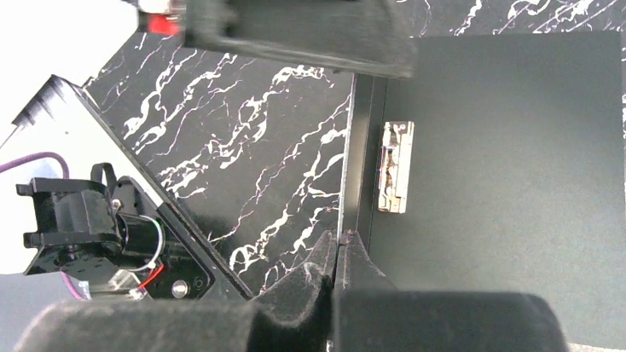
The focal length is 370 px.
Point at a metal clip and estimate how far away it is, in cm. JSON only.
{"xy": [397, 141], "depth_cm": 39.7}
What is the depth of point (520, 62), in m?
0.39
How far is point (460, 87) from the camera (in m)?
0.39
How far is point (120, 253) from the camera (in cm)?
36.5
